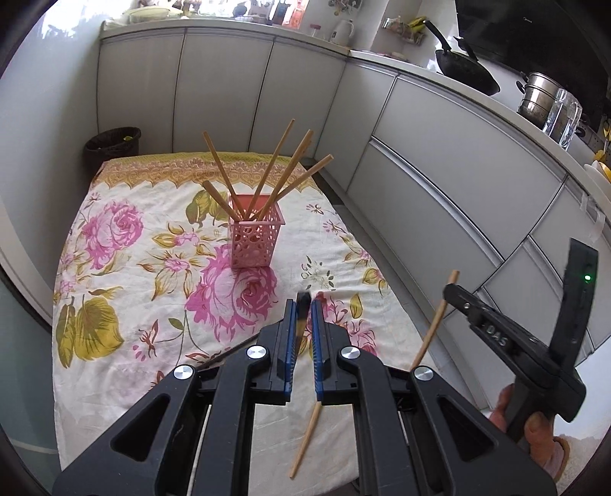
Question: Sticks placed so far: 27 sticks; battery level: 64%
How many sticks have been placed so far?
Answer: 27 sticks

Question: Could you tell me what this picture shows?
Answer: A black gripper reaches over a flower-patterned cloth in a kitchen, where a pink basket holds several wooden sticks and a hand holds another black device at the right.

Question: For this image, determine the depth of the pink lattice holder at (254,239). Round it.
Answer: 35 centimetres.

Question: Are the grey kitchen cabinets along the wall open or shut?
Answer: The grey cabinets are shut.

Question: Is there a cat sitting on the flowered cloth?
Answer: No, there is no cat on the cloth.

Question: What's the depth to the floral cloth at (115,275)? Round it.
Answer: 29 centimetres.

